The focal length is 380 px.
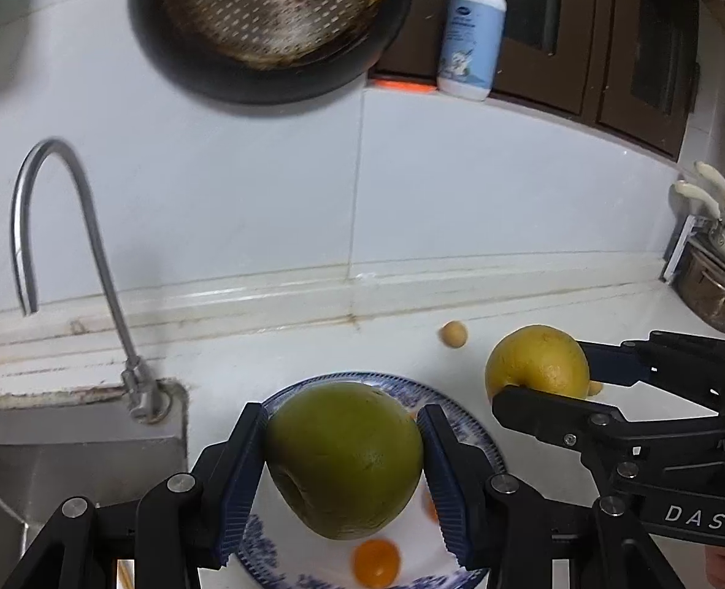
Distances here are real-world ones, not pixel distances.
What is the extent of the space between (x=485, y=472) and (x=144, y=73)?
1.106 feet

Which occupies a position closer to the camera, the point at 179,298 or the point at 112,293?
the point at 112,293

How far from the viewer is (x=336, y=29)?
0.749ft

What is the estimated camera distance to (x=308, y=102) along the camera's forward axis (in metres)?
0.294

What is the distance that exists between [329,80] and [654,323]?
60.7 centimetres

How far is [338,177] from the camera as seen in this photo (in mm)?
343

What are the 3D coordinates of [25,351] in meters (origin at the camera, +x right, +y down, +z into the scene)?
(-0.379, 0.059, 0.295)

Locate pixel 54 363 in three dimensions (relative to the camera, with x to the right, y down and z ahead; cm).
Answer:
(-33.4, 7.1, 30.5)

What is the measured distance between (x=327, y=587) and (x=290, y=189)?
1.050 feet

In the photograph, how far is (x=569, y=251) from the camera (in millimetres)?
510

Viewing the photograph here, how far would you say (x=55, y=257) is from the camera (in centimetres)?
27.9

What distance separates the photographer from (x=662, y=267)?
62.8cm

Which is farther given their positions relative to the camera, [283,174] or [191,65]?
[283,174]

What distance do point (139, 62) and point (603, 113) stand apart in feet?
2.042

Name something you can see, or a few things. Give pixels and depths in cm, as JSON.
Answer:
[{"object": "green citrus fruit", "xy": [344, 461], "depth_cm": 8.5}, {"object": "steel sink", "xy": [40, 483], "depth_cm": 21.0}, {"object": "white pump bottle", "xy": [473, 26], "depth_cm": 29.6}]

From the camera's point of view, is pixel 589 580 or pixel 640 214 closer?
pixel 589 580

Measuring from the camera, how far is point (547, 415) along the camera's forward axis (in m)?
0.126

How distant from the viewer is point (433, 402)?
0.317 m
